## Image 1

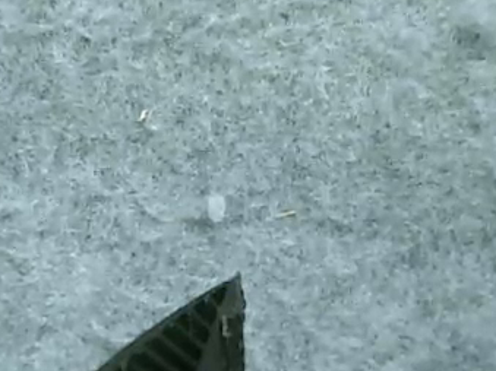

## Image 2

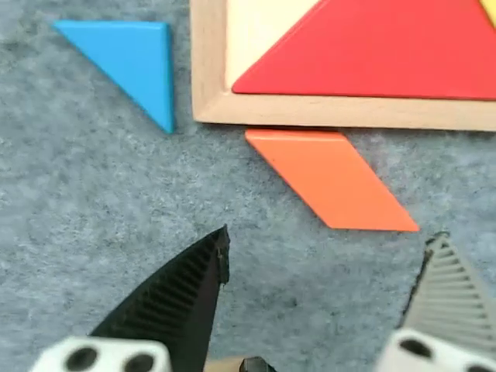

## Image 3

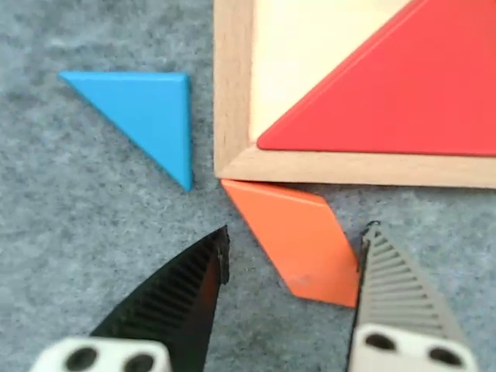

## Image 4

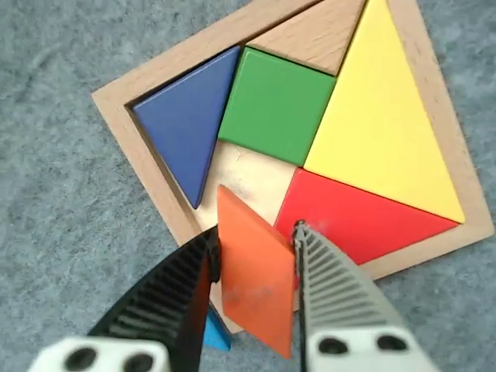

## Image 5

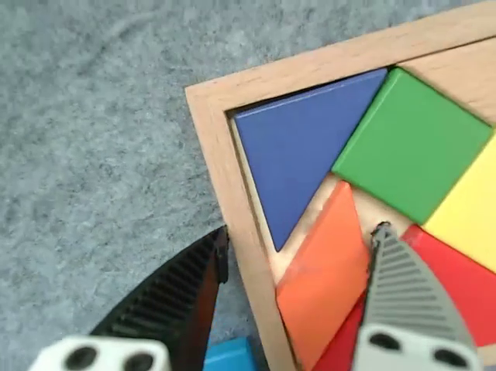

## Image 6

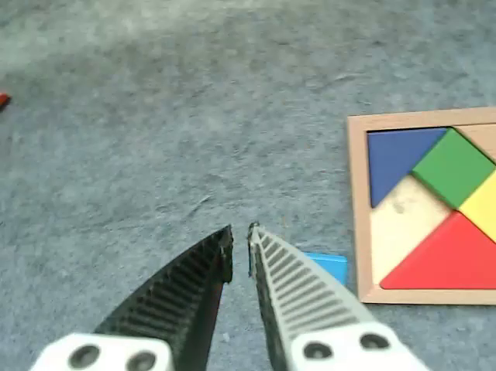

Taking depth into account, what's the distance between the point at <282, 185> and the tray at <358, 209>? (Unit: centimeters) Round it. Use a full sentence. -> The point at <282, 185> and the tray at <358, 209> sit about 5 cm from each other.
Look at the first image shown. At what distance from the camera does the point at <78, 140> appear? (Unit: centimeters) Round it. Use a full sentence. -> The camera is separated from the point at <78, 140> by 15 cm.
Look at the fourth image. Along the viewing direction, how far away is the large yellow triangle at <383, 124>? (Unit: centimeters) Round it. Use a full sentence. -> The depth at the large yellow triangle at <383, 124> is 13 cm.
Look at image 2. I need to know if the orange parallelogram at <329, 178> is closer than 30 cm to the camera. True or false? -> true
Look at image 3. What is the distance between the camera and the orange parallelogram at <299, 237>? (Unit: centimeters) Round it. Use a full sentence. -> The range from the camera to the orange parallelogram at <299, 237> is 11 cm.
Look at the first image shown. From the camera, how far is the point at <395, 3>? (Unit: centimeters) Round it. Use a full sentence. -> The camera is separated from the point at <395, 3> by 14 cm.
